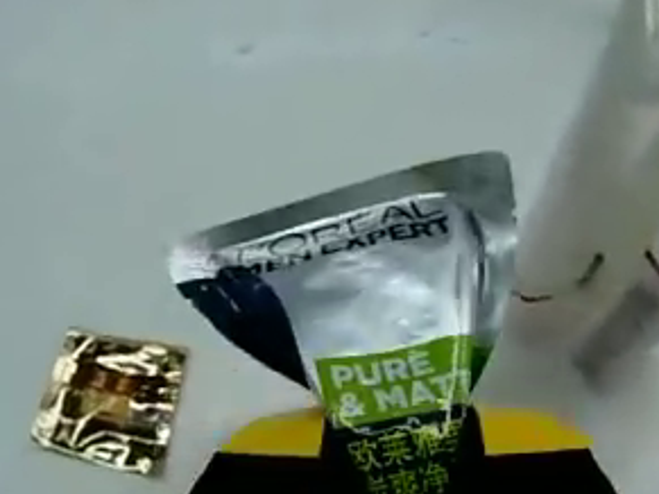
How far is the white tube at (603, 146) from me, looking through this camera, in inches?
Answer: The white tube at (603, 146) is at a depth of 5.6 in.
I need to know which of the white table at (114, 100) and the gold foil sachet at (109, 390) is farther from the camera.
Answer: Ranking the white table at (114, 100) and the gold foil sachet at (109, 390) by depth, the farther comes out as the white table.
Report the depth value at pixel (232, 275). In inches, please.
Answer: The distance from the camera to pixel (232, 275) is 5.4 in.
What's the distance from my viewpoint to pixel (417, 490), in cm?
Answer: The camera is separated from pixel (417, 490) by 9.9 cm.
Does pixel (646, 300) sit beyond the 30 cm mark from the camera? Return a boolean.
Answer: false
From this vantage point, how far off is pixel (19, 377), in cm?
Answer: Pixel (19, 377) appears at a camera distance of 19.1 cm.
